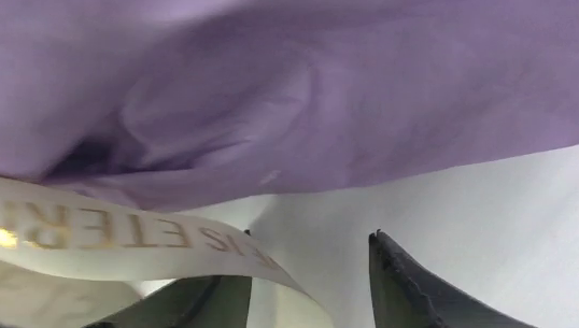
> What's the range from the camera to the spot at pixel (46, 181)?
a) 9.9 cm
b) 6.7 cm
a) 9.9 cm
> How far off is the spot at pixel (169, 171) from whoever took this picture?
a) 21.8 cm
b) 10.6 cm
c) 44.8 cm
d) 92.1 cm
b) 10.6 cm
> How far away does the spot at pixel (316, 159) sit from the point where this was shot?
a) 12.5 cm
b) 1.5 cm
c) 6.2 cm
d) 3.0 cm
a) 12.5 cm
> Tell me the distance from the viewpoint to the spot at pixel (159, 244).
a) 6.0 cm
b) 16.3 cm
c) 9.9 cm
c) 9.9 cm
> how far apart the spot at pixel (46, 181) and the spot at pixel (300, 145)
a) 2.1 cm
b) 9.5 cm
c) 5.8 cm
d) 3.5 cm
c) 5.8 cm
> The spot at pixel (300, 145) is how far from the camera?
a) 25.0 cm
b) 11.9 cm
b) 11.9 cm
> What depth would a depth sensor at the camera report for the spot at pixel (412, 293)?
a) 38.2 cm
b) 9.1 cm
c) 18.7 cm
b) 9.1 cm
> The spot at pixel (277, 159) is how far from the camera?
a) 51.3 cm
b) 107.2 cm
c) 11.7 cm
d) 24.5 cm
c) 11.7 cm
